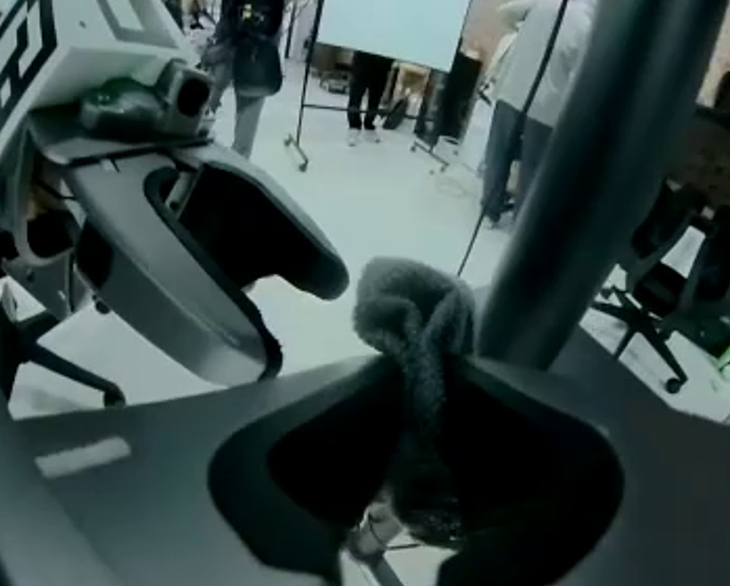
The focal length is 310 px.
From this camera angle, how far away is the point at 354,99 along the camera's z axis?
7.609ft

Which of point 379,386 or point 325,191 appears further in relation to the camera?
point 325,191

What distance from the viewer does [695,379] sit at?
1.076 metres

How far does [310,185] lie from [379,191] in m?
0.476

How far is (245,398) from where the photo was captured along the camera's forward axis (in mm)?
79

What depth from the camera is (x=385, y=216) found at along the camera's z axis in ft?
6.247

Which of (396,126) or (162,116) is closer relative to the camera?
(162,116)

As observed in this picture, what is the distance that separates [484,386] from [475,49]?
3.885 m

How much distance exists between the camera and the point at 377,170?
92.33 inches

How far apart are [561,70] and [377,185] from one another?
56.35 inches

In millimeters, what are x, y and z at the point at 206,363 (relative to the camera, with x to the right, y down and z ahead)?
(-50, 24, 102)

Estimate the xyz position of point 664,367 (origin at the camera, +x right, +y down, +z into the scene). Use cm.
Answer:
(138.5, 46.7, 115.9)

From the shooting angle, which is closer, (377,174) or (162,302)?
(162,302)

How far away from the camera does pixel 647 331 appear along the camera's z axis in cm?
112.0

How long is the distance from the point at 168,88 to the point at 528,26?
1885mm

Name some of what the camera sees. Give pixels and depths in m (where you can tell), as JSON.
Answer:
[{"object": "pole", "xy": [618, 82]}, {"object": "grey cloth", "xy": [421, 337], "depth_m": 0.108}]

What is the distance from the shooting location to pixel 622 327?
1333 mm

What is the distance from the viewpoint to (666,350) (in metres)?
1.061
